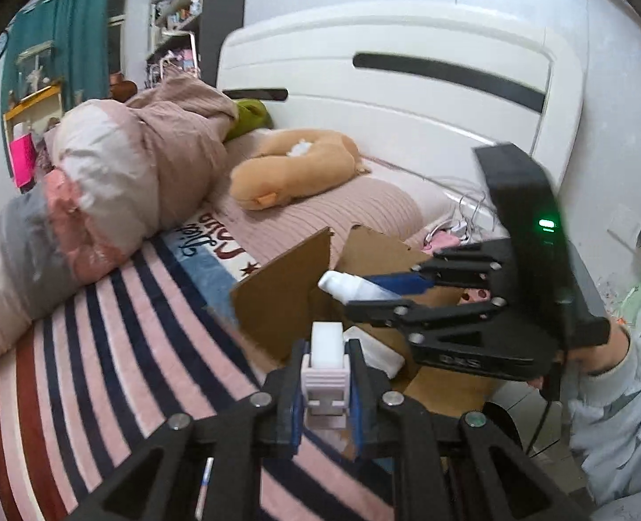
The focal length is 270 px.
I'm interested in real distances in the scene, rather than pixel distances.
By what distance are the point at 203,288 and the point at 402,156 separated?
581mm

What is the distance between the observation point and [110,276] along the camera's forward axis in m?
0.477

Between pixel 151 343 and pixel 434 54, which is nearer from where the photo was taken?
pixel 151 343

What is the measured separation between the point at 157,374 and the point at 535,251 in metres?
0.434

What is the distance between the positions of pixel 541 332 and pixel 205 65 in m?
1.626

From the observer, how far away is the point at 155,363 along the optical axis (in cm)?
33.1

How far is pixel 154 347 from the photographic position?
0.354 m

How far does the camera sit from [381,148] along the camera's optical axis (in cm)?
70.2

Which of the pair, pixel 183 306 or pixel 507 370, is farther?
pixel 183 306

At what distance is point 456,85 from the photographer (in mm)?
489

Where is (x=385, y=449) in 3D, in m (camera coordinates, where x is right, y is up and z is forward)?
(0.019, -0.056, 0.065)

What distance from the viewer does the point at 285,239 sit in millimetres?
462

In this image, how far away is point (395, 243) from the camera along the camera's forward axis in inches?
11.58

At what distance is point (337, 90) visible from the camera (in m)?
0.722

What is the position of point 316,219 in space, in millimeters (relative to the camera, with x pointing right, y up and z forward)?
(-7, 70, 465)

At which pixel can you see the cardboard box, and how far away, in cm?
(279, 304), 27.9 cm

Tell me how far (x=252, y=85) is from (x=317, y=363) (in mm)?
1216

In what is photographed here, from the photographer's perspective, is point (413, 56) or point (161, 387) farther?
point (413, 56)
